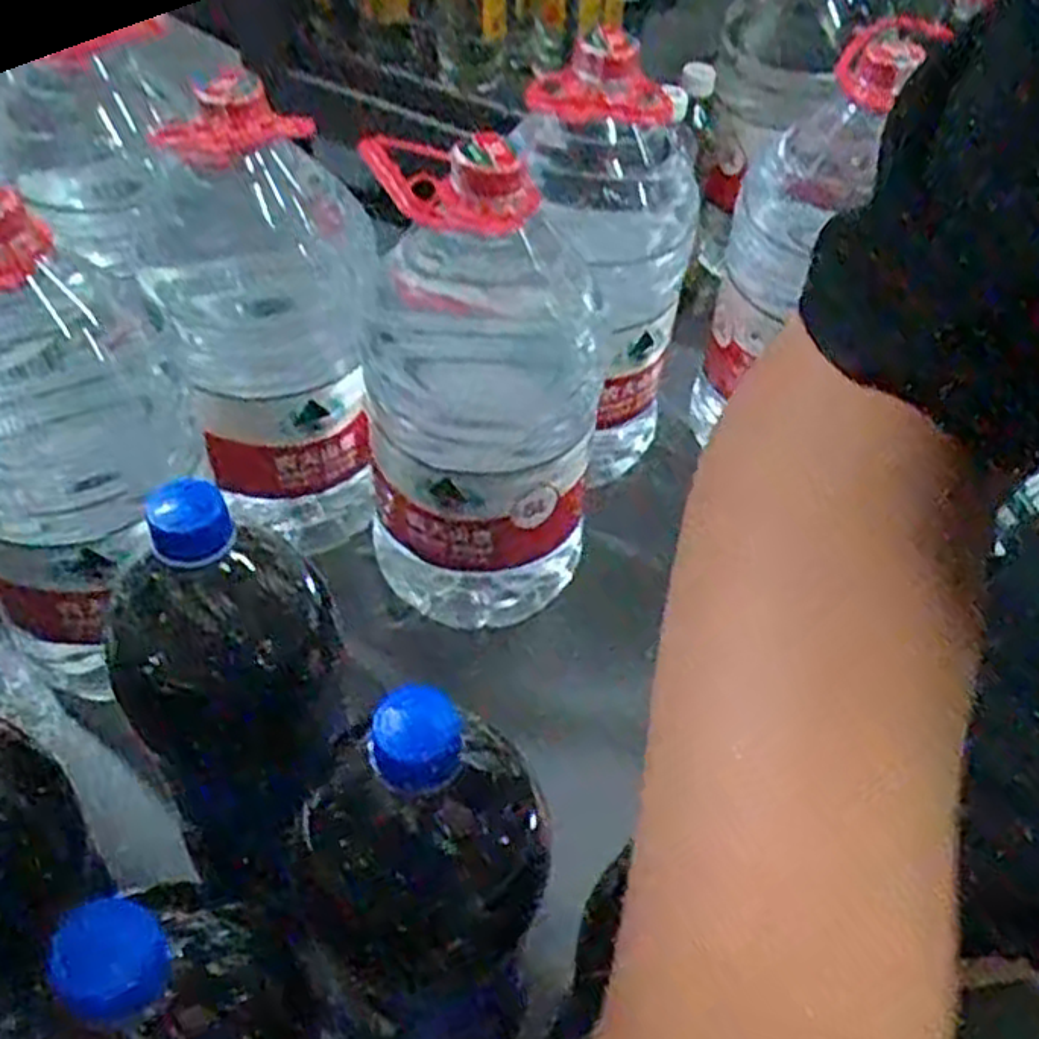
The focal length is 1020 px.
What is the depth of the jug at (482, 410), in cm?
66.5
